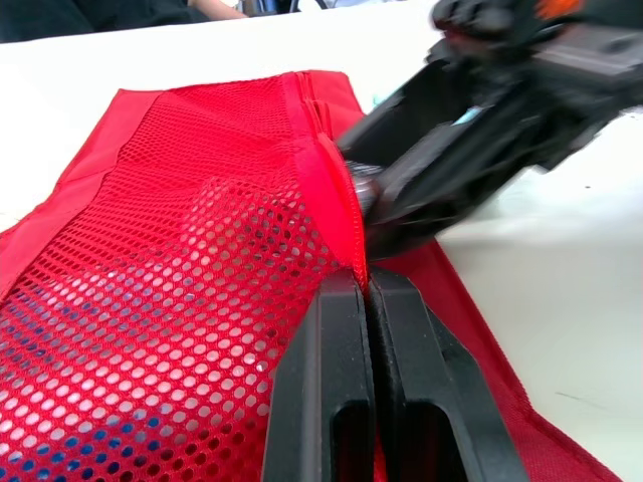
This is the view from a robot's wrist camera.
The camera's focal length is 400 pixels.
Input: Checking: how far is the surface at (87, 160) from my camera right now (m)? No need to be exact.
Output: 0.21 m, roughly.
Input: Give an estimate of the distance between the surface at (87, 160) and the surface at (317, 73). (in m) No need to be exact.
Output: It's about 0.16 m.
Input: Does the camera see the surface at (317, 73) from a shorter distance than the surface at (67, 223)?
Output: no
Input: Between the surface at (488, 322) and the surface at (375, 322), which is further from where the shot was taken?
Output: I'd go with the surface at (488, 322).
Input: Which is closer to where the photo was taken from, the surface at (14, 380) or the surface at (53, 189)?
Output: It's the surface at (14, 380).
